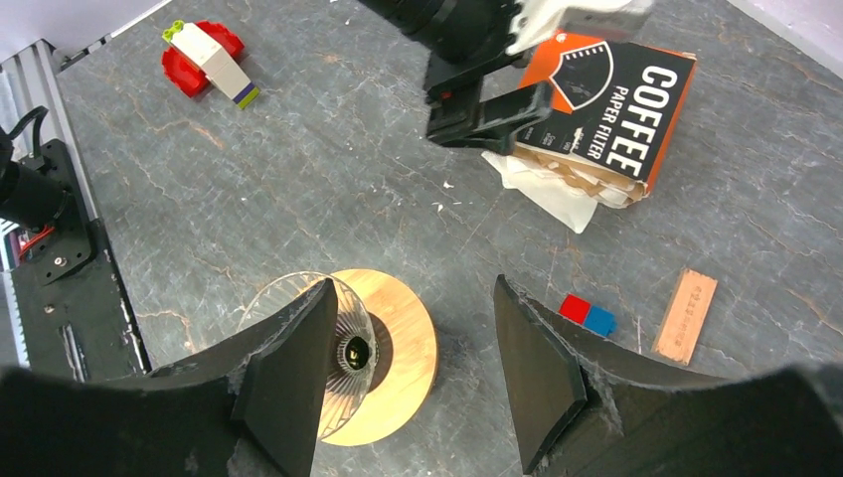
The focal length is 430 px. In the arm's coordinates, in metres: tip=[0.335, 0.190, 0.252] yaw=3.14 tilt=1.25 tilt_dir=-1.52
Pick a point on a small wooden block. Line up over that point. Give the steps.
Small wooden block: pixel (686, 312)
Spot straight below the gripper: (465, 356)
Gap right in the image ≈ 0.178 m
Gap up in the image ≈ 0.028 m
Image right, in the arm's axes = (cos(yaw), sin(yaw)) = (cos(3.14), sin(3.14)) = (-1.000, 0.002)
Image up, in the arm's axes = (-sin(yaw), cos(yaw)) = (-0.002, -1.000)
Move = gap right · image right + gap up · image up = 0.178 · (-1.000, 0.002) + 0.028 · (-0.002, -1.000) = (-0.178, -0.028) m
Goal = tip + move = (0.335, 0.190) + (-0.178, -0.028) = (0.157, 0.162) m
Distance to move = √((-0.178)² + (-0.028)²) = 0.180 m
Lined up to begin with (within 0.02 m)? 0.180 ≥ 0.02, so no
